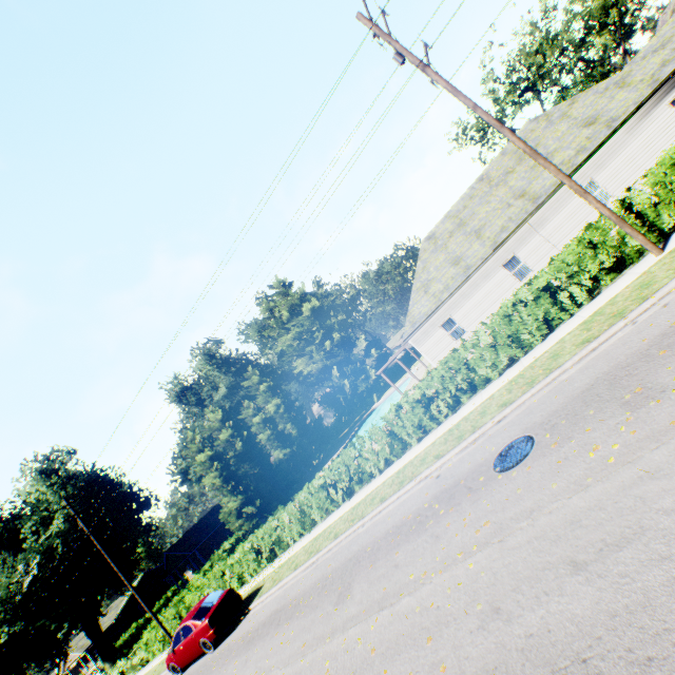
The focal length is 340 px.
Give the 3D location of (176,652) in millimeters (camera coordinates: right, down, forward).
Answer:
(-7074, 13846, 14844)

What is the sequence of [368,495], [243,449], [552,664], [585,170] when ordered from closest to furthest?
[552,664]
[368,495]
[585,170]
[243,449]

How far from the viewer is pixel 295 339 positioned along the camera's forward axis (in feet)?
171

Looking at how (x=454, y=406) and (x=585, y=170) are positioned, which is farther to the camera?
(x=585, y=170)

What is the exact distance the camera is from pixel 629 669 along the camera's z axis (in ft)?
9.89

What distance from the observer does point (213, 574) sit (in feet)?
65.2

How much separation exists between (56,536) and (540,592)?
141 ft

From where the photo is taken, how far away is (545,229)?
61.7 ft

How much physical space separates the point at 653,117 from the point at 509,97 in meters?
32.8

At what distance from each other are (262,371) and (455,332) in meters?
43.8

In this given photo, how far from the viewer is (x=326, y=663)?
22.3ft

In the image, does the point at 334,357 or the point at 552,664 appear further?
the point at 334,357

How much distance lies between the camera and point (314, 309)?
51562 millimetres

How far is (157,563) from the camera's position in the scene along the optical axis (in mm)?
67188

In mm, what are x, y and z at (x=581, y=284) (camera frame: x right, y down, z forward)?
(8444, -1842, 11672)

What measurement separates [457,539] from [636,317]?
259 inches

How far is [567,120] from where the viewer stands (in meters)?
19.5

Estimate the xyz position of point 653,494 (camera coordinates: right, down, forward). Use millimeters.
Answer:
(3868, 1918, 4133)

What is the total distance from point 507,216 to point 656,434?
18231mm

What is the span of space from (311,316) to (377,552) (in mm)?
43531

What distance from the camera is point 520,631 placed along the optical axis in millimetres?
4098

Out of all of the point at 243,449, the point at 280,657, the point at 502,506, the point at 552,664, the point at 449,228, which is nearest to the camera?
the point at 552,664

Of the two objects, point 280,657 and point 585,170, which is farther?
point 585,170
